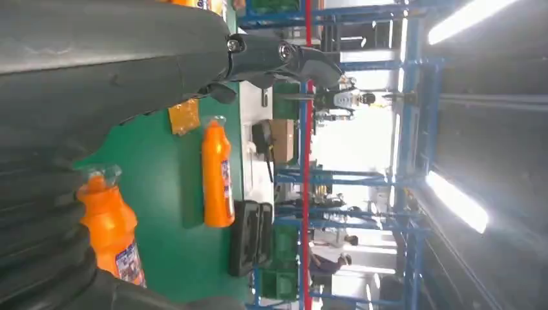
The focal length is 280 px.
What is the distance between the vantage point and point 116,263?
1.149ft

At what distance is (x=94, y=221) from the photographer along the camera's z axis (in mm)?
331
